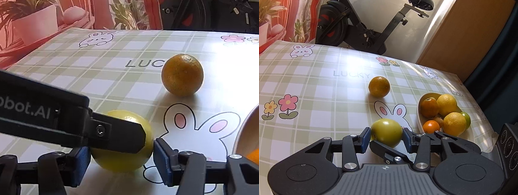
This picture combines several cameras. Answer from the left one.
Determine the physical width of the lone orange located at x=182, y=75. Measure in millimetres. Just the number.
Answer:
43
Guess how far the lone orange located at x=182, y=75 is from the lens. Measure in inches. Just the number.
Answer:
8.3
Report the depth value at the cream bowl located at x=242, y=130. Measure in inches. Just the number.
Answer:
5.5
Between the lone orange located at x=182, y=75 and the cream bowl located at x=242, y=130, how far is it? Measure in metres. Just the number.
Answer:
0.086
